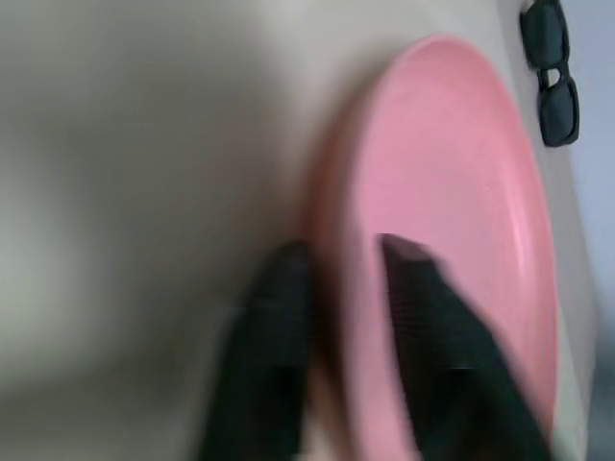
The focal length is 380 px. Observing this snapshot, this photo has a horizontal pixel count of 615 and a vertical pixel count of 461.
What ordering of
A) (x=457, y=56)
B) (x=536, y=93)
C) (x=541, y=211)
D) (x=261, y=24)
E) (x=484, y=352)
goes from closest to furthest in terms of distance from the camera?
(x=484, y=352), (x=261, y=24), (x=457, y=56), (x=541, y=211), (x=536, y=93)

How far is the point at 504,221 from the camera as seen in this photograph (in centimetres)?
21.5

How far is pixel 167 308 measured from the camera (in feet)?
0.261

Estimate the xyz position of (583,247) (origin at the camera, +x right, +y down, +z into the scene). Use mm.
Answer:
(401, 24, 534)

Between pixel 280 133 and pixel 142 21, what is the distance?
0.042 metres

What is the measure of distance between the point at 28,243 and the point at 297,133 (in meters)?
0.072

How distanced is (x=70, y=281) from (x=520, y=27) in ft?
1.404

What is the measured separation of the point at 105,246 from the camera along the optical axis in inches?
2.88

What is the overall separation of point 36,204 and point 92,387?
0.114 feet

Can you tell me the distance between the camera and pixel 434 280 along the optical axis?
0.246 feet

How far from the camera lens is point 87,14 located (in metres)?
0.074

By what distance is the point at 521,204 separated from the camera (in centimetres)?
21.9

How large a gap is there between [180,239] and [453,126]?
139mm

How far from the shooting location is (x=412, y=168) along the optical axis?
0.144m

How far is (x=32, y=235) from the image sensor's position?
6.5cm

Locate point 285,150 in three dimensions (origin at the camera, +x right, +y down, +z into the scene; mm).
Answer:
(-5, -22, 106)

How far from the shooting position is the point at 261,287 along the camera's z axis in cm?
7.5

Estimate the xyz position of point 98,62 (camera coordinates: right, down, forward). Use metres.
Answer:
(-0.041, -0.034, 0.075)

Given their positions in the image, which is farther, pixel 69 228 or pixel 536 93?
pixel 536 93

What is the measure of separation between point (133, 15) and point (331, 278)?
0.237 ft

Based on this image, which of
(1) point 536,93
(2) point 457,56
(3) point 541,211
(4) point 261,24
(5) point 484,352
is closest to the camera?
(5) point 484,352

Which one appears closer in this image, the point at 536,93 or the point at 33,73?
the point at 33,73
